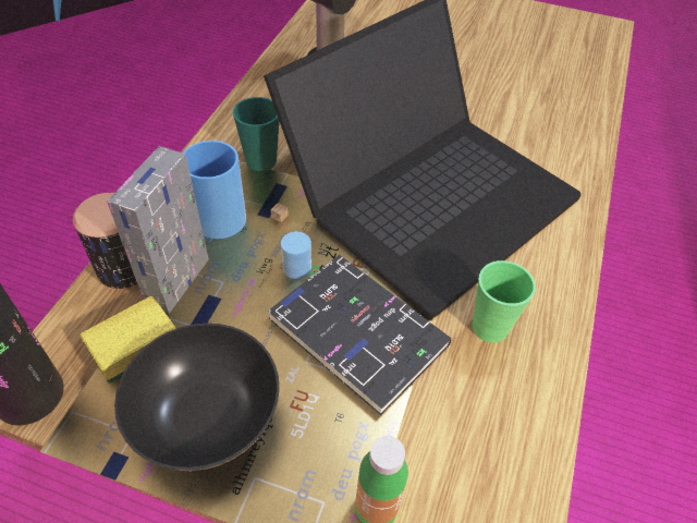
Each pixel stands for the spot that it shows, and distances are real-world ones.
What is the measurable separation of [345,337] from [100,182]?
5.354ft

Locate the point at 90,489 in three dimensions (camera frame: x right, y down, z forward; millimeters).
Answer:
(-605, 536, 1463)

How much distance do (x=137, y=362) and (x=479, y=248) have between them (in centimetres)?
46.9

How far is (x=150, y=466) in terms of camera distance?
0.667m

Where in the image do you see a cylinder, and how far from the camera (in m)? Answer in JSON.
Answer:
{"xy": [296, 255], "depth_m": 0.798}

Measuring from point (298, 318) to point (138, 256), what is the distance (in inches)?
8.01

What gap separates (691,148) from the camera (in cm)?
233.4

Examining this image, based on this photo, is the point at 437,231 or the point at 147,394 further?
the point at 437,231

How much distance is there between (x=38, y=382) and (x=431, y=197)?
1.866ft

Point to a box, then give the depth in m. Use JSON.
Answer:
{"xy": [160, 227], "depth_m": 0.705}

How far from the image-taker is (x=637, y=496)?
1497 mm

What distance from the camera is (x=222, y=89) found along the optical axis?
2.466 metres

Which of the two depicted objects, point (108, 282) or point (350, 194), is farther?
point (350, 194)

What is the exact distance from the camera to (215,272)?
0.837m

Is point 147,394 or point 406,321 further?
point 406,321

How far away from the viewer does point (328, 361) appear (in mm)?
737

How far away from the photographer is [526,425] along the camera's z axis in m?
0.713

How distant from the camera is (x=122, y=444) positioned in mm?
682

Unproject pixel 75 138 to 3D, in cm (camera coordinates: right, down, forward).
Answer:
(-98.6, -44.3, 225.0)

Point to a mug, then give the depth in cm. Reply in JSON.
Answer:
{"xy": [219, 190], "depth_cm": 80.7}

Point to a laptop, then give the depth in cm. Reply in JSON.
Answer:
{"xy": [408, 158], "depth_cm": 97.7}
